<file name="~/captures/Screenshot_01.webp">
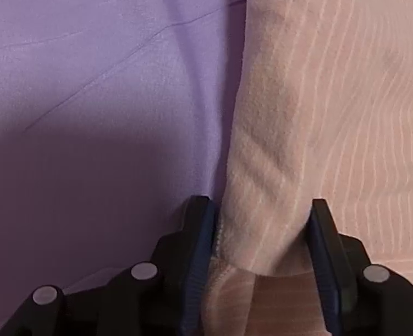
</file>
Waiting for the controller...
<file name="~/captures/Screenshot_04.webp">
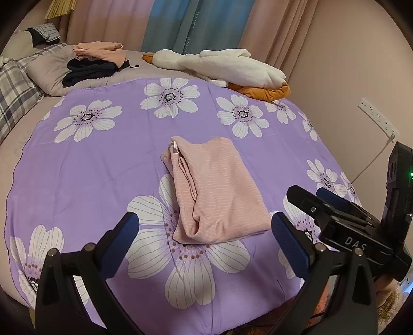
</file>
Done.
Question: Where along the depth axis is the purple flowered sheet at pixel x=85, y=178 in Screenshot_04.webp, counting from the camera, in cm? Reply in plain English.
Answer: Seen from the camera, the purple flowered sheet at pixel x=85, y=178 in Screenshot_04.webp lies at a depth of 25.7 cm.

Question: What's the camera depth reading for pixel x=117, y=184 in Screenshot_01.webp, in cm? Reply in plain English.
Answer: The z-distance from the camera to pixel x=117, y=184 in Screenshot_01.webp is 11.0 cm.

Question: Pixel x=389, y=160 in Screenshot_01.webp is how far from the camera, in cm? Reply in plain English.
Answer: The camera's distance to pixel x=389, y=160 in Screenshot_01.webp comes out to 12.7 cm.

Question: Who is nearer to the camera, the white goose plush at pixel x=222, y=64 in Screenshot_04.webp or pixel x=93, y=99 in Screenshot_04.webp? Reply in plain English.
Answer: Between the white goose plush at pixel x=222, y=64 in Screenshot_04.webp and pixel x=93, y=99 in Screenshot_04.webp, the one that comes first in depth is pixel x=93, y=99 in Screenshot_04.webp.

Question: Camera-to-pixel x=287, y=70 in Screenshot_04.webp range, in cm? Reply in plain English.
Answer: The range from the camera to pixel x=287, y=70 in Screenshot_04.webp is 128.9 cm.

